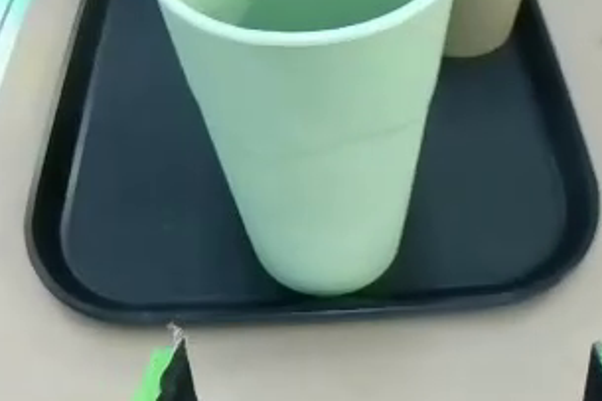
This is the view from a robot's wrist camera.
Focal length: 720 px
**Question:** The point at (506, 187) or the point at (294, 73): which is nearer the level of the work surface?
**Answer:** The point at (506, 187)

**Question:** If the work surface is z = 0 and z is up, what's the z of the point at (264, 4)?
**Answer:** 0.108 m

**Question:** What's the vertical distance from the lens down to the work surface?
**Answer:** 0.275 m

